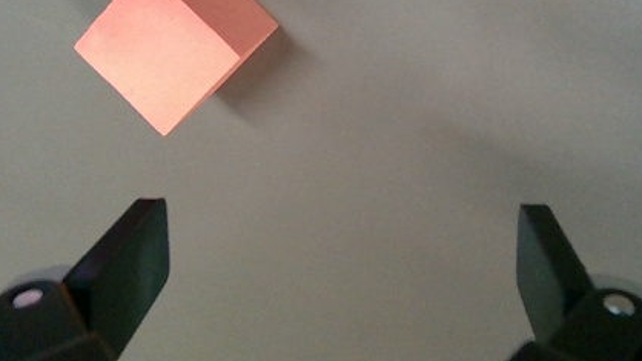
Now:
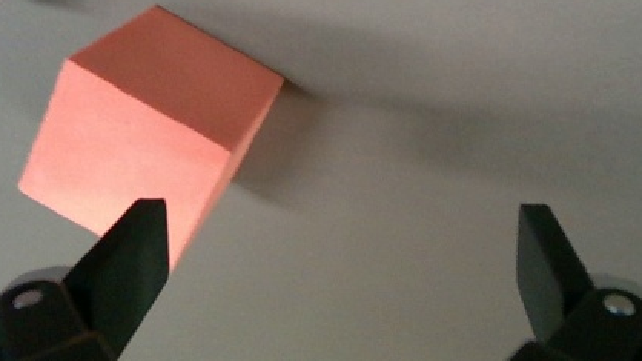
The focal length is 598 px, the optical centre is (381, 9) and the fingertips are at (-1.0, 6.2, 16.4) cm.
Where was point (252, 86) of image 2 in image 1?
[258, 21]
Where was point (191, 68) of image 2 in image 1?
out of view
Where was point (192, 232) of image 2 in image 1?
[191, 109]
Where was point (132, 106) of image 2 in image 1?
[179, 7]
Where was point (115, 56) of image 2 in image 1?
out of view
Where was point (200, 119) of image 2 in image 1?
[223, 29]
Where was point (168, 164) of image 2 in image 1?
[192, 53]
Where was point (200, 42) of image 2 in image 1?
out of view
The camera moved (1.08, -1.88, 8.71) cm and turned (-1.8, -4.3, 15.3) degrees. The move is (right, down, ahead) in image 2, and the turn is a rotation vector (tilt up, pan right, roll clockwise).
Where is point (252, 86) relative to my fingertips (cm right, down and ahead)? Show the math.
In image 1: (258, 21)
Lens distortion: small
Corrected for the turn = (258, 21) rotated by (1.8, 4.3, -15.3) degrees = (309, 28)
Shift in y = 28 − 86 = -58 px
Pixels from centre = 28 − 9 = 19 px
Depth = (focal length × move down − pixels from centre × move ahead) / shift = (598 × (-1.88) − 19 × 8.71) / (-58) = (-1124.24 − 165.49) / (-58) = -1289.73 / (-58) = 22.2 cm
Right of the camera = (x − centre x) × depth / focal length = (252 − 381) × 22.2 / 598 = -4.8 cm
Down from the camera = (y − centre y) × depth / focal length = (86 − 9) × 22.2 / 598 = 2.9 cm
From the fingertips = (right, down, depth) − fingertips = (-4.8, 2.9, 22.2) − (-1.0, 6.2, 16.4) = (-3.8, -3.3, 5.8) cm
Would closing now pinch that exact spot? no
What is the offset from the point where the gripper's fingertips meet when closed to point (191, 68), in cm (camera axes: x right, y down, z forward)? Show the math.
In image 1: out of view, so can't triangulate
Estimated depth ≈ 22.0 cm
Right of the camera = (x − centre x) × depth / focal length = (191 − 381) × 22.0 / 598 = -7.0 cm
Down from the camera = (y − centre y) × depth / focal length = (68 − 9) × 22.0 / 598 = 2.2 cm
From the fingertips = (right, down, depth) − fingertips = (-7.0, 2.2, 22.0) − (-1.0, 6.2, 16.4) = (-6.0, -4.0, 5.6) cm
Would closing now pinch that exact spot? no
